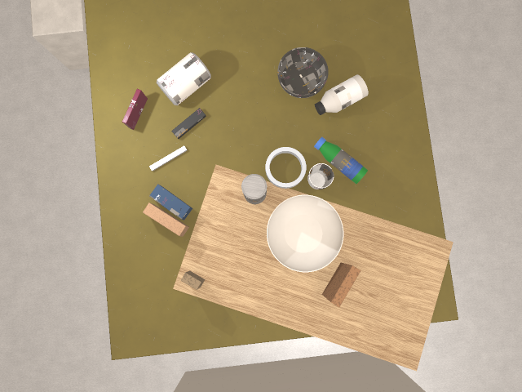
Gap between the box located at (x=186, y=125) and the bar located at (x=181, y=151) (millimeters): 22
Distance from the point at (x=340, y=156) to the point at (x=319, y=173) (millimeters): 68
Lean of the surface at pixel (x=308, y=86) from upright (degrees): 90
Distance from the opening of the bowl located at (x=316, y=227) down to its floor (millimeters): 43
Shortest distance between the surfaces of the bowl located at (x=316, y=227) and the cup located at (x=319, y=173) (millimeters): 17
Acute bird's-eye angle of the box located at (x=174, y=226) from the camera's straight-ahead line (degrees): 56
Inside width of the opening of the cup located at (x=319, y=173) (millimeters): 53
